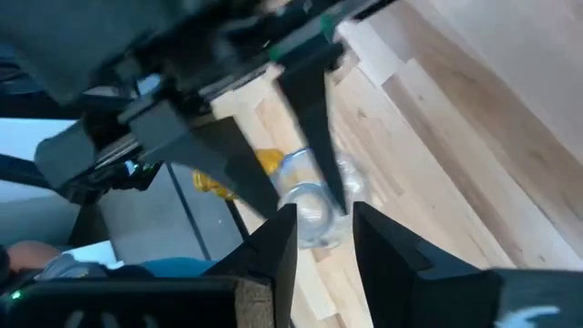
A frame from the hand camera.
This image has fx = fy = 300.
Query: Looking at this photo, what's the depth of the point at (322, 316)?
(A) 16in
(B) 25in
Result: A
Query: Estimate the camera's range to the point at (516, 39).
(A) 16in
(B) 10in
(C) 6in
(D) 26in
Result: B
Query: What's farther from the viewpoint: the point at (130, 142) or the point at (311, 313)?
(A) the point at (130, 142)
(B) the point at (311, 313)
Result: B
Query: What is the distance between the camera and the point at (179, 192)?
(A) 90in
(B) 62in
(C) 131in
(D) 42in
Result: A
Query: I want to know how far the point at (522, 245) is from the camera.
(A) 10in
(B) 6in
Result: A
